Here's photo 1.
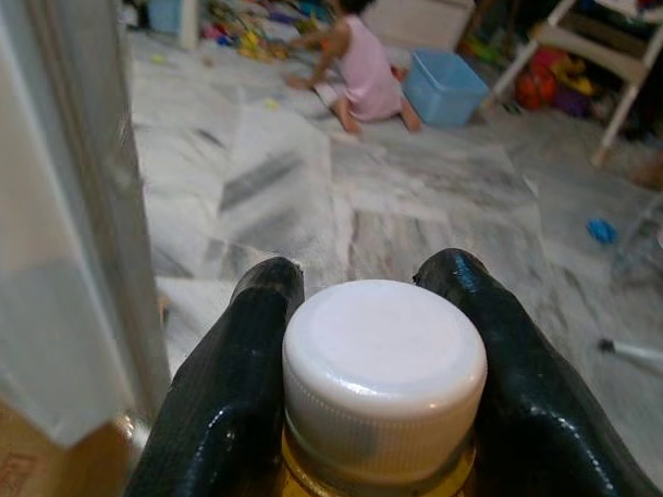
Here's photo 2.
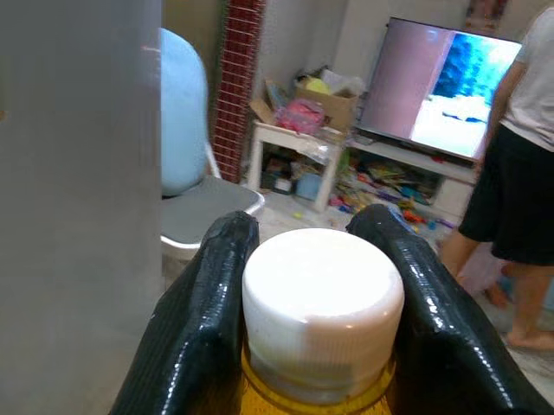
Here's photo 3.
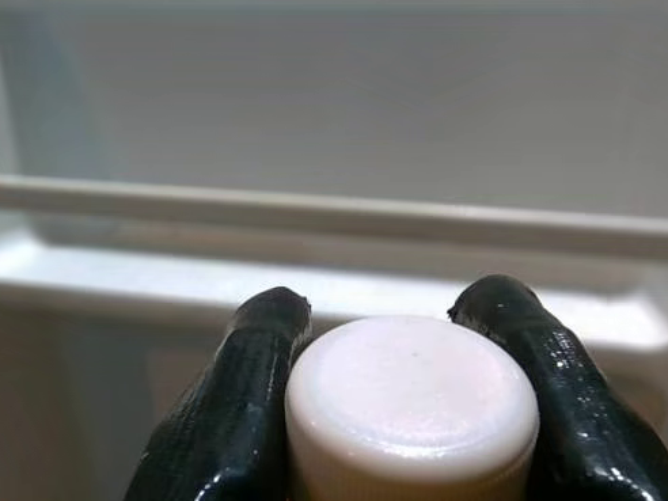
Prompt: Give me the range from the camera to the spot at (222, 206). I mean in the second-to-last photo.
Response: approximately 39.5 inches

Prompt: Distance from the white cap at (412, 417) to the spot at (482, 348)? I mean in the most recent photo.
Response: approximately 0.6 inches

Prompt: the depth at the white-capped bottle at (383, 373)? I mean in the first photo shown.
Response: approximately 2.3 inches

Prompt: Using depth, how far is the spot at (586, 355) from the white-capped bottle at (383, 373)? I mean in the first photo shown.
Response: approximately 50.3 inches

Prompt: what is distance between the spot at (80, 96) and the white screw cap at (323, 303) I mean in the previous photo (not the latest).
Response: approximately 17.0 inches

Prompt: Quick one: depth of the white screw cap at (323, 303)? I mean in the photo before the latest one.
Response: approximately 2.3 inches

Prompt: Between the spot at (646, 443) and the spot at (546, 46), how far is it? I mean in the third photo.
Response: approximately 7.7 inches

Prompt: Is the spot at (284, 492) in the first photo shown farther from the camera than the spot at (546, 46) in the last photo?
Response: no

